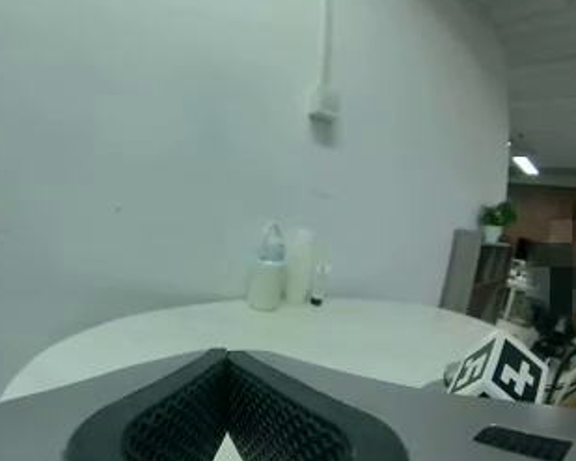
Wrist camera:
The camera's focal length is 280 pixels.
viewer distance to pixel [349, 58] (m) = 0.86
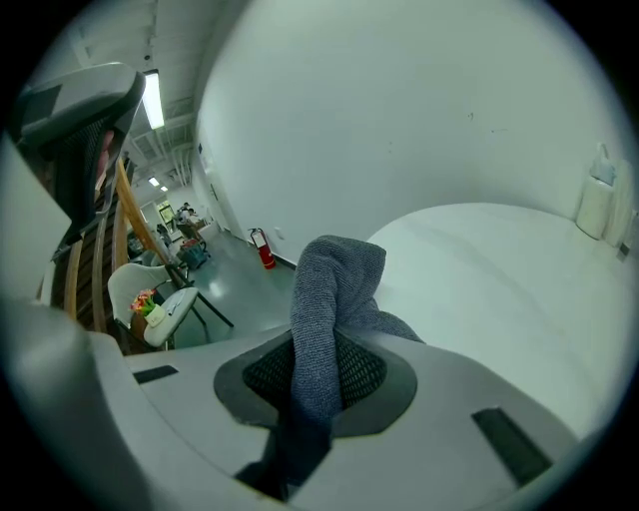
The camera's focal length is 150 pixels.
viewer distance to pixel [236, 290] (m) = 1.41
